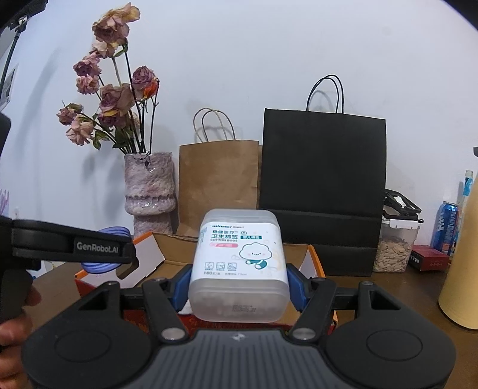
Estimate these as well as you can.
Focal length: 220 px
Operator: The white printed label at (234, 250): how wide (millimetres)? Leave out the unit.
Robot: 55
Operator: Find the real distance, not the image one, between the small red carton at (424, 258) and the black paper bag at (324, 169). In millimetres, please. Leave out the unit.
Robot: 329
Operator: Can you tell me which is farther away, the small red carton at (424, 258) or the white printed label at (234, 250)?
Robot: small red carton
